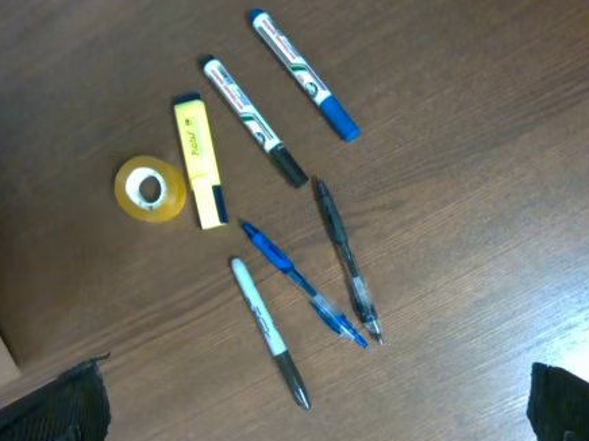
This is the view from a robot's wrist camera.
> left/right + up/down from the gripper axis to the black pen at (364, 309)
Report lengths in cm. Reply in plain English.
The alignment correction needed for the black pen at (364, 309) in the tool frame is 3.2 centimetres right and 13.8 centimetres down.
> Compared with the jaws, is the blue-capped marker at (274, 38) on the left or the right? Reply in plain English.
In this image, the blue-capped marker at (274, 38) sits on the gripper's left.
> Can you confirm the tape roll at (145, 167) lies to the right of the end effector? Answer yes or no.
No.
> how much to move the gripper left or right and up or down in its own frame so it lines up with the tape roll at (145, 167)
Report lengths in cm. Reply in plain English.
To line the gripper up with the tape roll at (145, 167) in its own frame, it should move 15.1 centimetres left and 3.5 centimetres down.
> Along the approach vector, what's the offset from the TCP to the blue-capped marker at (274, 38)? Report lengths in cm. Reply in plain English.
Counting only the direction the gripper points, the blue-capped marker at (274, 38) is ahead of the jaw tips by 32.9 centimetres.
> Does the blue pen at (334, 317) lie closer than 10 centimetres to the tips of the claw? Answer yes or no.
No.
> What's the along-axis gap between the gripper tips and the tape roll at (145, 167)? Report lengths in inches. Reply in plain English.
Ignoring sideways offset, the tape roll at (145, 167) is ahead of the fingertips along the approach axis by 11.1 inches.
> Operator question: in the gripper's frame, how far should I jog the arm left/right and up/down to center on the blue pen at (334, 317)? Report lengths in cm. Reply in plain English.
The sideways and vertical offset from the gripper's axis to the blue pen at (334, 317) is 0.8 centimetres right and 14.4 centimetres down.
